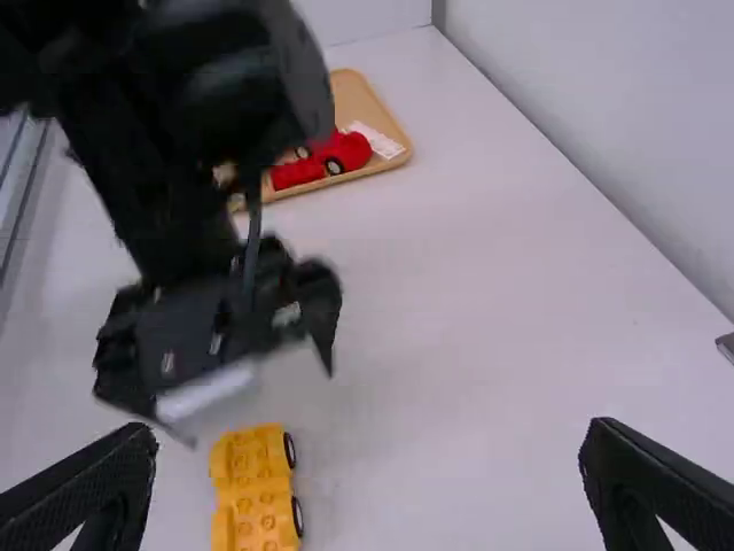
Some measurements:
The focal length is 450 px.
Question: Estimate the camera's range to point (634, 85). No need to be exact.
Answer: 18 inches

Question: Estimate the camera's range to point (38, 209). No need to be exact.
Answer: 22 inches

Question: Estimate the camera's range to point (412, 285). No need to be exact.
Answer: 18 inches

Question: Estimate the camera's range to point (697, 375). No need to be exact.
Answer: 15 inches

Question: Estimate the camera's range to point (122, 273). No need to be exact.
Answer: 19 inches

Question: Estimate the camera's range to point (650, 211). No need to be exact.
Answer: 19 inches

